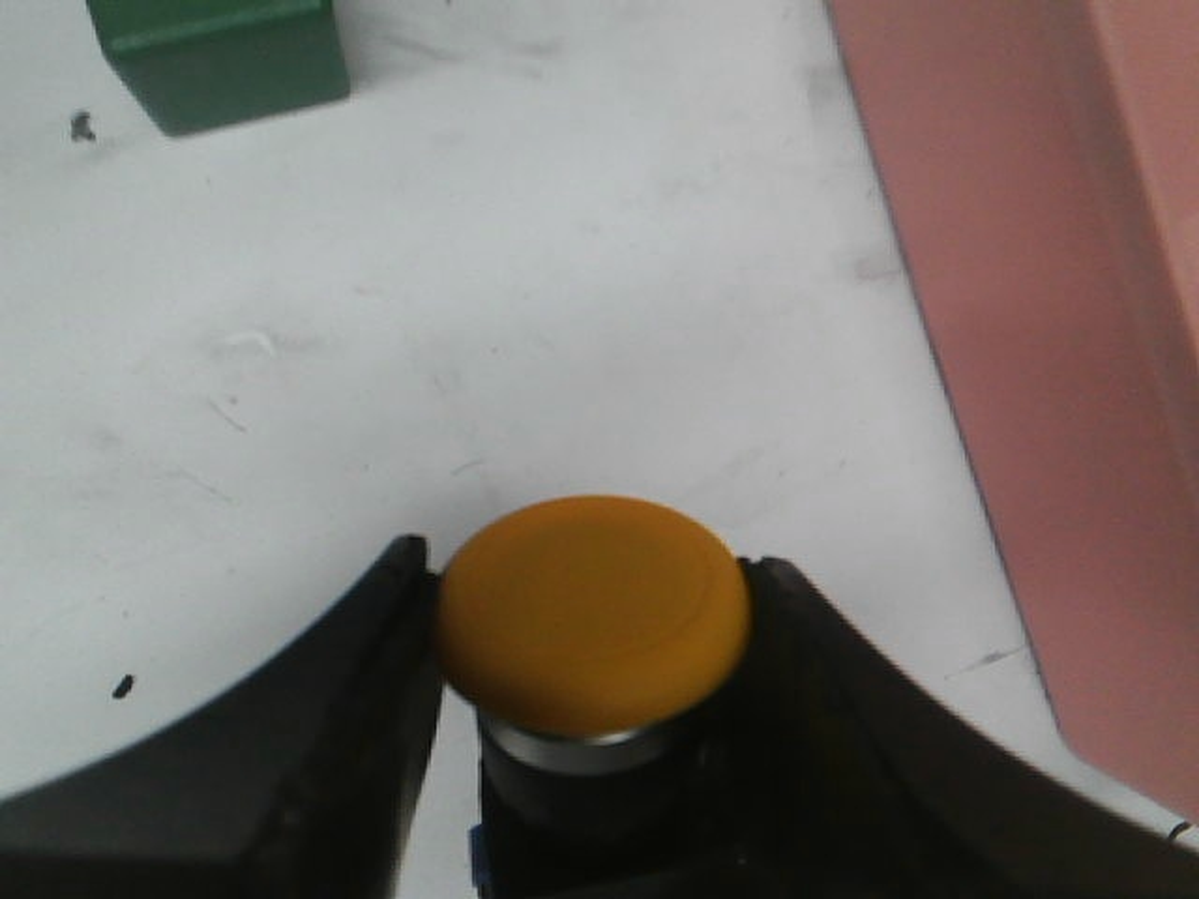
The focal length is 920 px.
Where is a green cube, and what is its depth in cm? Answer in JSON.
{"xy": [207, 64], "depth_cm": 20.3}
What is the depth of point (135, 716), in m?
0.226
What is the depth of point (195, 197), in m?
0.236
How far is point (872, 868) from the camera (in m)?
0.078
